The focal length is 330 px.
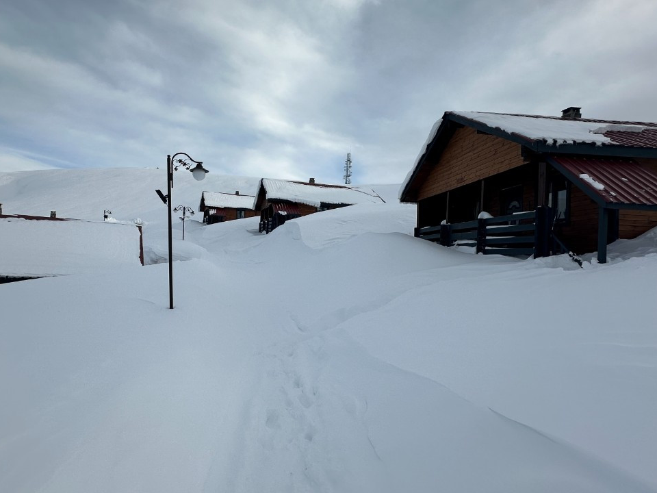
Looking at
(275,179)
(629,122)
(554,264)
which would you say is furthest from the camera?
(275,179)

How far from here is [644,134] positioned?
1043cm

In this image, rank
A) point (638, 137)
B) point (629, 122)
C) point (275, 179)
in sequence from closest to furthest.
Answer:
point (638, 137)
point (629, 122)
point (275, 179)

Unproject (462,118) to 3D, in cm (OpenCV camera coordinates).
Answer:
(436, -425, 1150)

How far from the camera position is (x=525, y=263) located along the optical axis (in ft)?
26.8

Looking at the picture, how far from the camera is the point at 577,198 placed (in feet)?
34.5

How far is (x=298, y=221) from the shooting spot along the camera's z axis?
19.8 meters

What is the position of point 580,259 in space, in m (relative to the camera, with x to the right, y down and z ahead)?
(5.21, 0.28, 7.55)

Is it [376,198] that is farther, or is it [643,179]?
[376,198]

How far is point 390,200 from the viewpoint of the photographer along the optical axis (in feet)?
267

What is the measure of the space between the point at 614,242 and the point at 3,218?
2271 centimetres

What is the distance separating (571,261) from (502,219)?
2.92 meters

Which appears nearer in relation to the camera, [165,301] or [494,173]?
[165,301]

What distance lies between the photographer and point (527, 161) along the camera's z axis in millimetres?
9460

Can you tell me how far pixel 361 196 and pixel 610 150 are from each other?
26305 mm

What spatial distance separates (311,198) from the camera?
102ft

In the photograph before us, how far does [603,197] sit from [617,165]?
2.64m

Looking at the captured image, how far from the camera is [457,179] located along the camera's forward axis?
1340cm

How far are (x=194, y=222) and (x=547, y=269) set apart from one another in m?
42.9

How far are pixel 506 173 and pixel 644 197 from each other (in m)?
5.27

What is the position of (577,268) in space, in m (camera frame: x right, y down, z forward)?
(4.79, 0.44, 7.01)

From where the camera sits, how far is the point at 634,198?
745 centimetres

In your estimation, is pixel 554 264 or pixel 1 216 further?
pixel 1 216
